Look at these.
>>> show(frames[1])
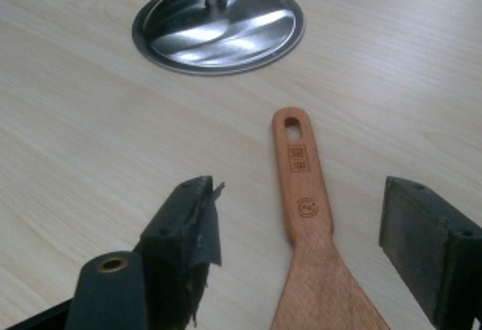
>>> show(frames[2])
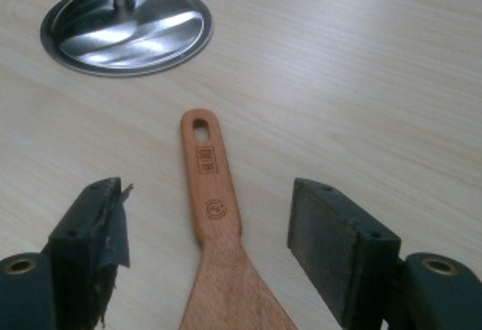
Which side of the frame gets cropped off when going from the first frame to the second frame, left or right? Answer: left
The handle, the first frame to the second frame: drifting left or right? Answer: left
